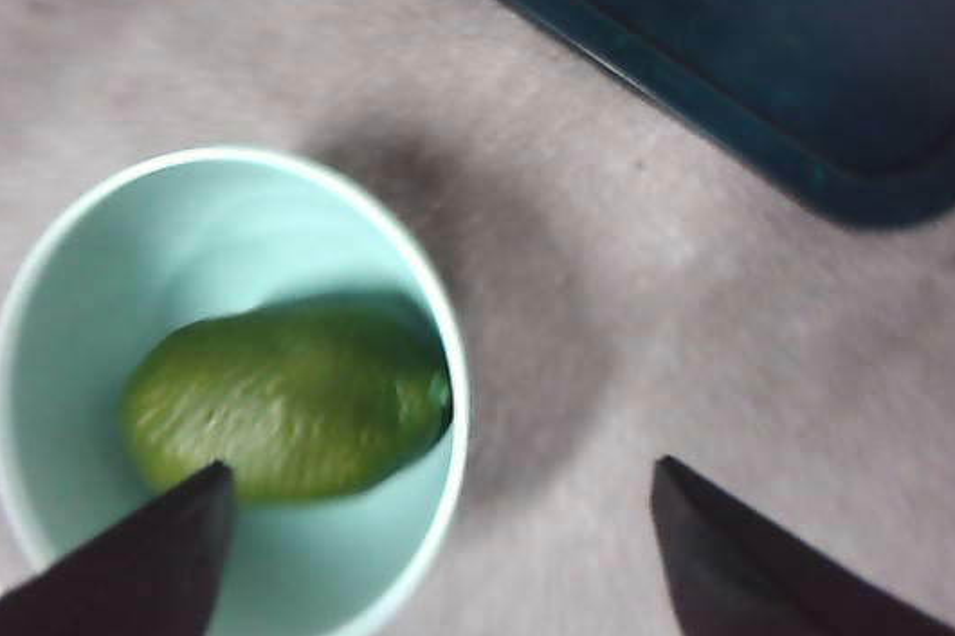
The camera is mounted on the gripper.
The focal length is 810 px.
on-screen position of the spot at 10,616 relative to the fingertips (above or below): below
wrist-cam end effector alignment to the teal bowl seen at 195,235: 0.07 metres to the left, 0.01 metres up
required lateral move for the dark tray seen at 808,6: right
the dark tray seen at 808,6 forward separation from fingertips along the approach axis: 0.11 metres
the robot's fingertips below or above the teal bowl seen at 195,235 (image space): below
